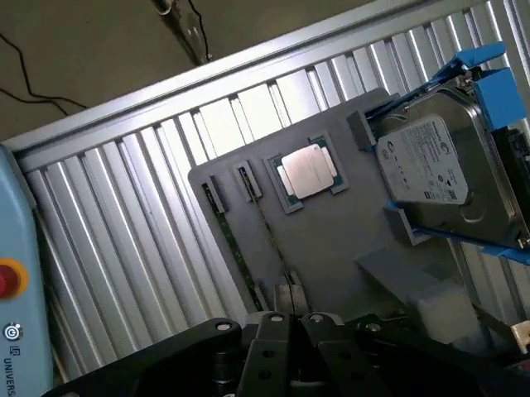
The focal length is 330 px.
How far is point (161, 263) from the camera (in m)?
0.324
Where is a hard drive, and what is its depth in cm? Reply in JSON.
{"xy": [436, 150], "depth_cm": 20.7}
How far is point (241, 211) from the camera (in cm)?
31.3
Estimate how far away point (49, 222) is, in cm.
32.0
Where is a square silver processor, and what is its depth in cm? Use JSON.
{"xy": [306, 171], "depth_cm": 29.8}
